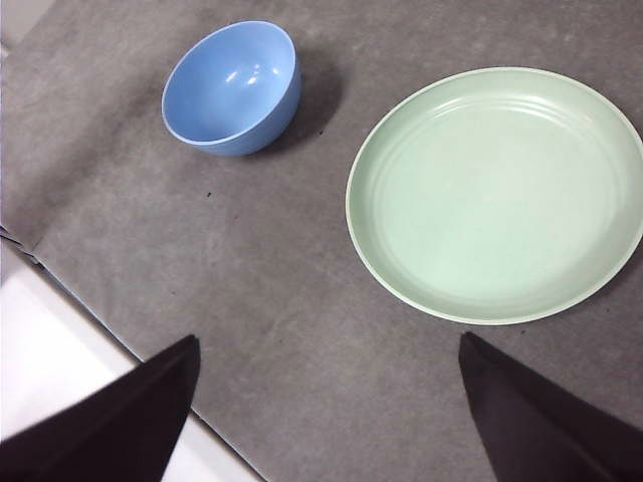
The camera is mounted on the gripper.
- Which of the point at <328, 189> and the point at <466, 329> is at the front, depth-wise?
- the point at <466, 329>
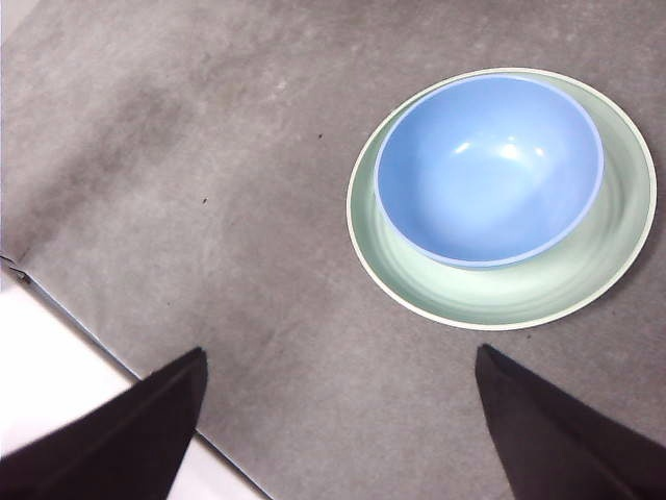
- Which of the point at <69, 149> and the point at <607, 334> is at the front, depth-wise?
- the point at <607, 334>
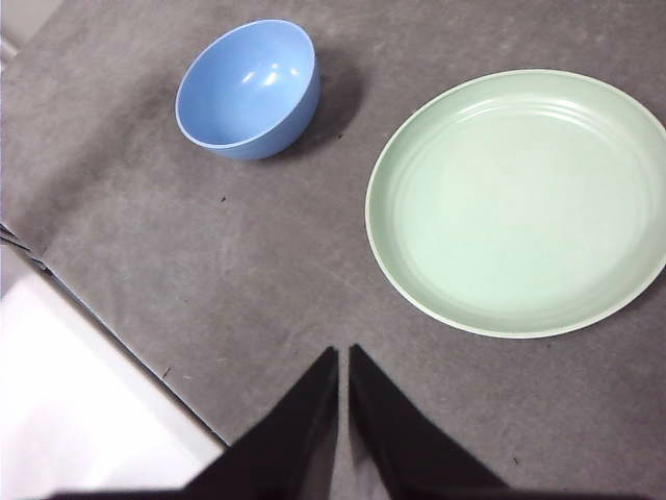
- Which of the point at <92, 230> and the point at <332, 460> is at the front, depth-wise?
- the point at <332, 460>
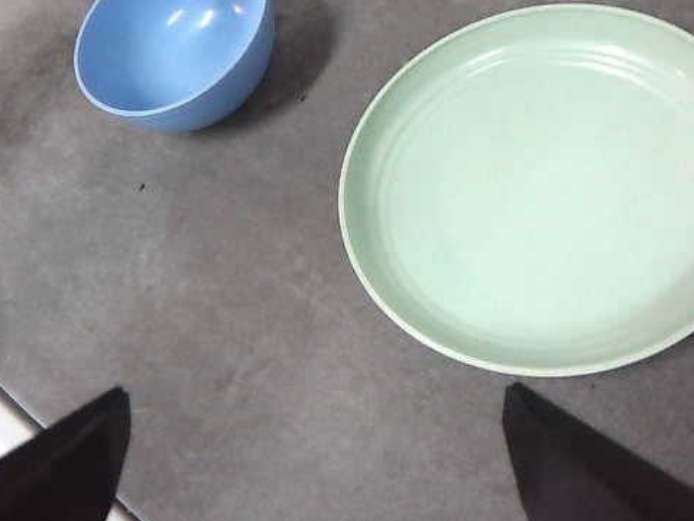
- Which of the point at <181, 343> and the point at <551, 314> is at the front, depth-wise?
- the point at <551, 314>
